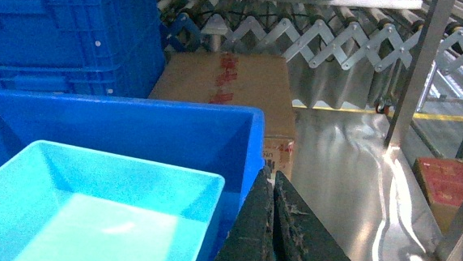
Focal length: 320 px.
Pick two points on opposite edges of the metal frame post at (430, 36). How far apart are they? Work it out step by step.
Real size ~ 4.5 cm
Endpoints: (421, 33), (439, 39)
Size in the image = sqrt((439 - 421)**2 + (39 - 33)**2) = 19 px
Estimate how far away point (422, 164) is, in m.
0.986
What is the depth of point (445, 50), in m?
1.098
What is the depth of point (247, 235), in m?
0.071
